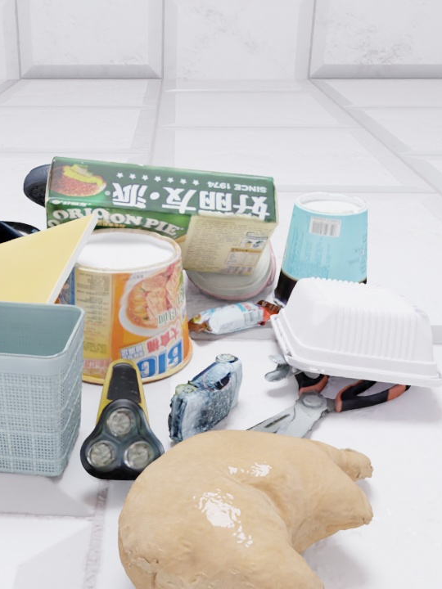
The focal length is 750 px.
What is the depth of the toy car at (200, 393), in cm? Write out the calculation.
Opposite edges: (168, 427), (242, 371)
Physical size ≈ 7.7 cm
Apparent size = √((242 − 168)² + (427 − 371)²) = 93 px
Depth = focal length × physical size ÷ apparent size = 750 × 7.7 ÷ 93 = 62.1 cm
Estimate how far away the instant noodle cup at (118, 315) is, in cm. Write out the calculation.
Opposite edges: (101, 229), (101, 384)
Physical size ≈ 15.4 cm
Apparent size = 384 − 229 = 155 px
Depth = focal length × physical size ÷ apparent size = 750 × 15.4 ÷ 155 = 74.5 cm
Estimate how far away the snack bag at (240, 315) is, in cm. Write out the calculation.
Opposite edges: (188, 327), (282, 307)
Physical size ≈ 10.2 cm
Apparent size = √((282 − 188)² + (327 − 307)²) = 96 px
Depth = focal length × physical size ÷ apparent size = 750 × 10.2 ÷ 96 = 79.7 cm
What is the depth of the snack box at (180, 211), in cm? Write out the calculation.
Opposite edges: (40, 204), (275, 227)
Physical size ≈ 25.7 cm
Apparent size = √((275 − 40)² + (227 − 204)²) = 236 px
Depth = focal length × physical size ÷ apparent size = 750 × 25.7 ÷ 236 = 81.7 cm
